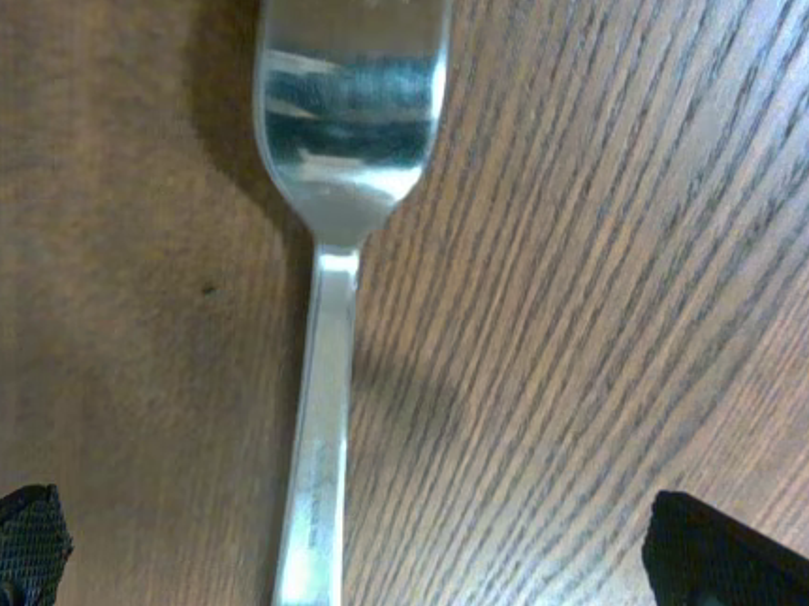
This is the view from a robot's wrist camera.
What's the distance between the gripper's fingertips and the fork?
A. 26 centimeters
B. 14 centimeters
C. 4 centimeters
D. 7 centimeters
D
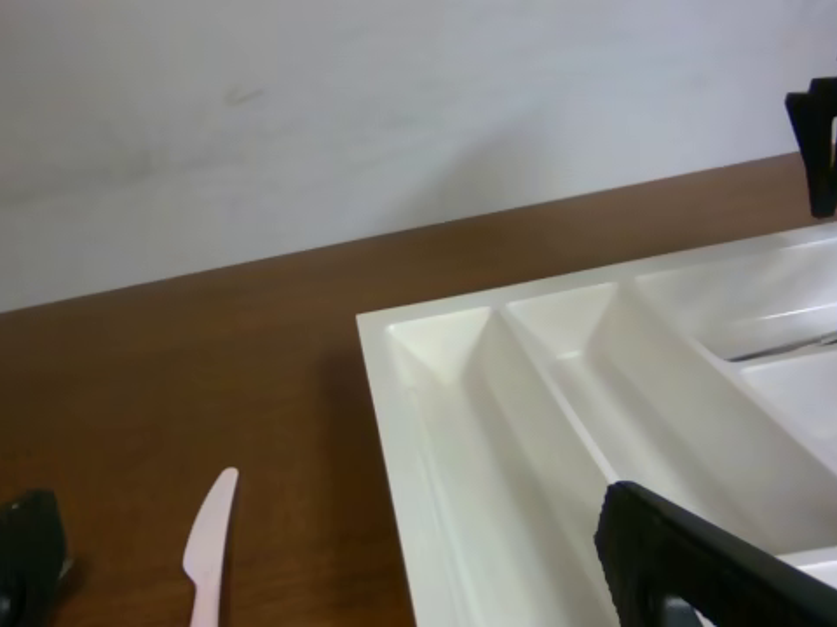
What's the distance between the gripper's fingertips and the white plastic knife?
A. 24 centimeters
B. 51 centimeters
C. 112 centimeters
A
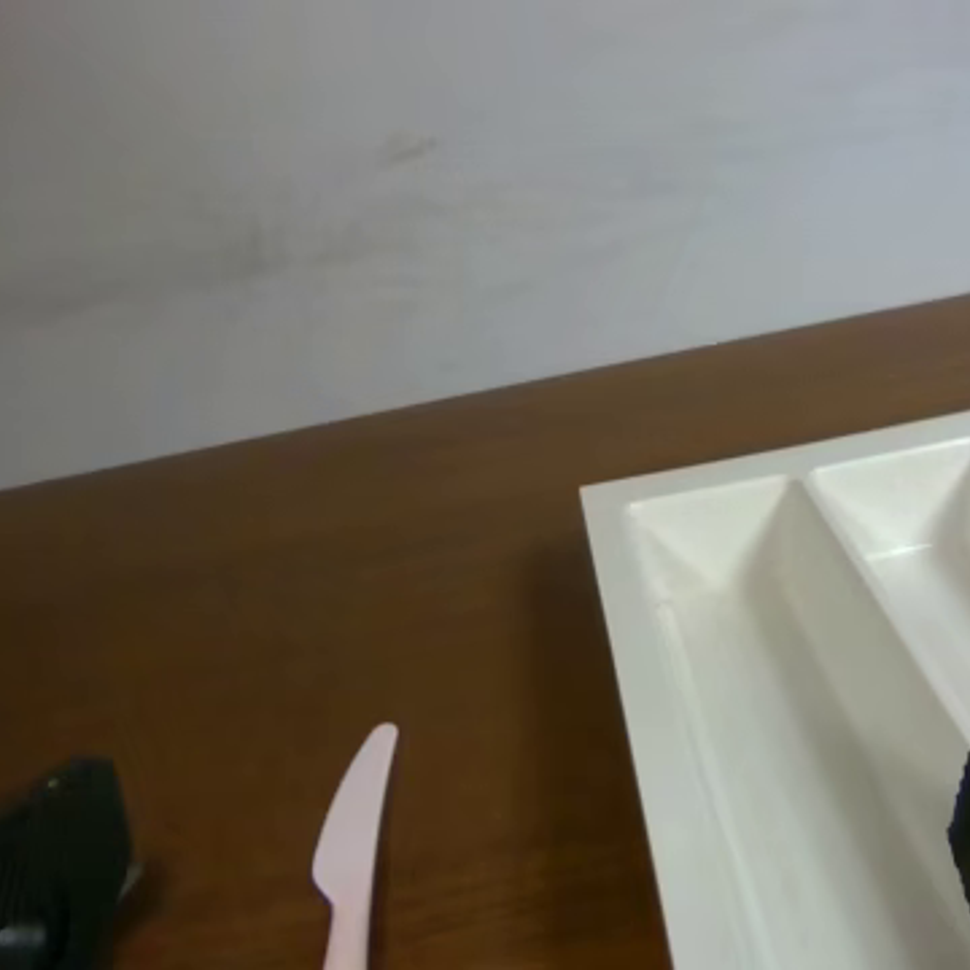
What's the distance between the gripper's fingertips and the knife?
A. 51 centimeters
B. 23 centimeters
B
